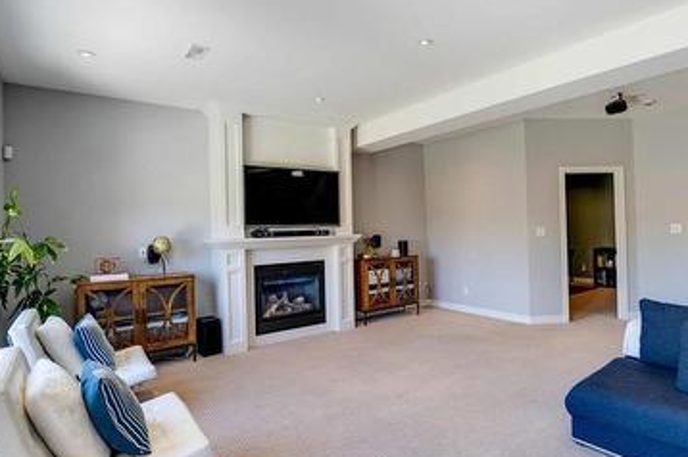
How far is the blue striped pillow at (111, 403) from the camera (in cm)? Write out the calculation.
Edges: (94, 361), (133, 456)
True span ≈ 41.4 cm
Span in pixels = sqrt((133 - 94)^2 + (456 - 361)^2) = 103 px
Focal length ≈ 450 px
Distance = focal length * true span / span in pixels = 450 * 41.4 / 103 = 180.9 cm
